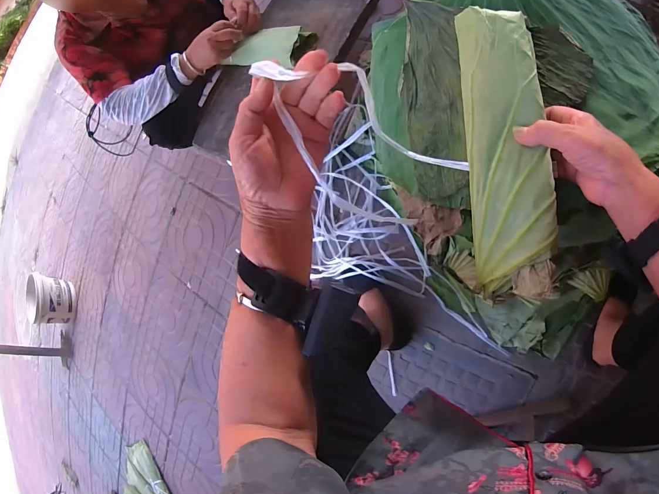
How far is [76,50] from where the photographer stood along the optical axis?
0.570 meters

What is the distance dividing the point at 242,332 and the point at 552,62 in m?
0.449

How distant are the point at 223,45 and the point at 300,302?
56.9cm

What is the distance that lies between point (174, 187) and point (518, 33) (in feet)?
4.102

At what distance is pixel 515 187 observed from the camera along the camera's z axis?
0.310m

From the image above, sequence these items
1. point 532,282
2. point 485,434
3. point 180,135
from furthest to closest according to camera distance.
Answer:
point 180,135
point 485,434
point 532,282

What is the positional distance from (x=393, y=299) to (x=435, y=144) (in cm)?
48.4

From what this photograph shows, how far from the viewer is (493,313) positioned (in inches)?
28.44

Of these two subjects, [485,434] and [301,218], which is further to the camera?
[485,434]

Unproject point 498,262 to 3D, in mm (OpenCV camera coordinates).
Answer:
(162, 18, 321)

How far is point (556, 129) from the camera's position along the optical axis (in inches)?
10.27

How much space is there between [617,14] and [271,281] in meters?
0.558

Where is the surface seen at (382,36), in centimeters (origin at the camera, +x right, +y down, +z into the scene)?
(7.0, -30.7, 45.9)

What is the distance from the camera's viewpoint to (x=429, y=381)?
2.573ft

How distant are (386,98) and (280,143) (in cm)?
23.7

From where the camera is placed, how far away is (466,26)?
1.066 ft

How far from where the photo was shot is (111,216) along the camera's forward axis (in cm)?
150.1

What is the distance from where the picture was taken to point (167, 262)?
1230 millimetres

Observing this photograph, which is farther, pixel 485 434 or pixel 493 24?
pixel 485 434

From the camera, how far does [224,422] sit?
31.3 cm

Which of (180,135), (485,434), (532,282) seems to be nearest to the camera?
(532,282)

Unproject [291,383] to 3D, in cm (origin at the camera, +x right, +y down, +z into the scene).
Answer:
(-3.8, 12.5, 31.4)
